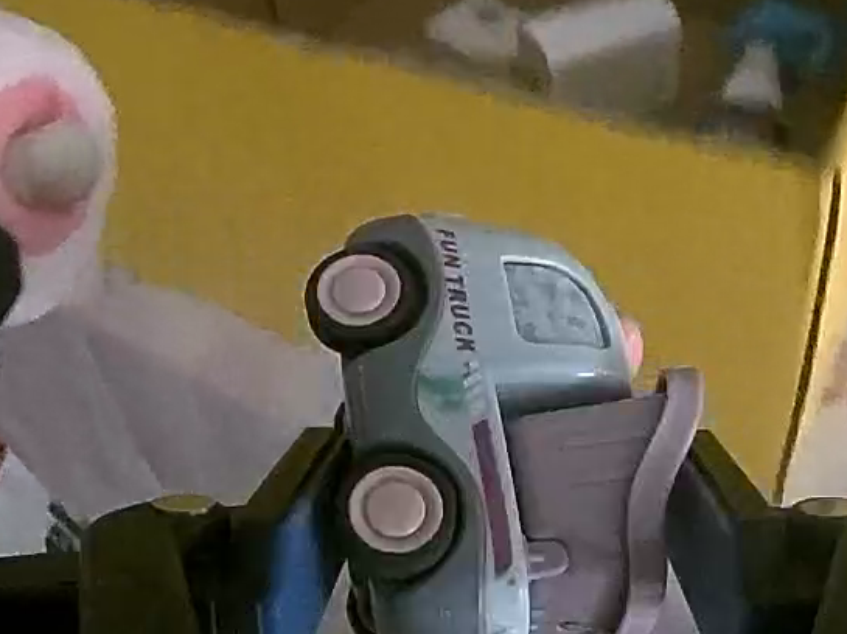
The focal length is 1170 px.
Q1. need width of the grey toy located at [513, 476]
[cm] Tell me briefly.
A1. The grey toy located at [513, 476] measures 3.8 cm across.

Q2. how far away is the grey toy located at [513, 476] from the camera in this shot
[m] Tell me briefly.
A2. The grey toy located at [513, 476] lies at roughly 0.124 m from the camera.

